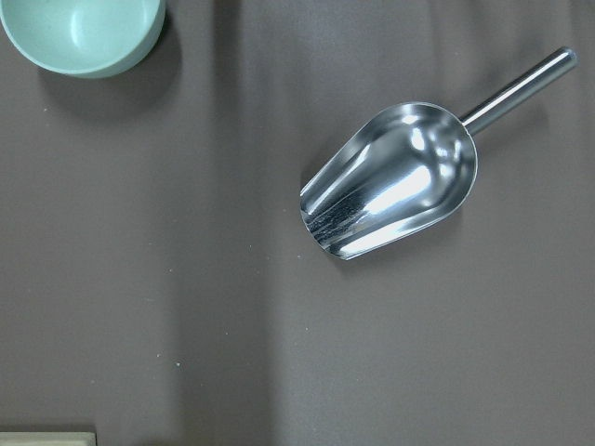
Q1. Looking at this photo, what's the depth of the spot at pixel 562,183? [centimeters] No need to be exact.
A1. 37 centimeters

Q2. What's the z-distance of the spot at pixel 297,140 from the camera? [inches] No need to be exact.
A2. 15 inches

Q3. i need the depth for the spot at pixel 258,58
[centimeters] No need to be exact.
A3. 39 centimeters

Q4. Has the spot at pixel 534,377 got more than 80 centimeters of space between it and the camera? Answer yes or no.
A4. no

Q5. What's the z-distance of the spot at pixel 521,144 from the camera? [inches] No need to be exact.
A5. 15 inches

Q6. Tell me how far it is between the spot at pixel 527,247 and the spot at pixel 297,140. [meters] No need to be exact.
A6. 0.22 meters

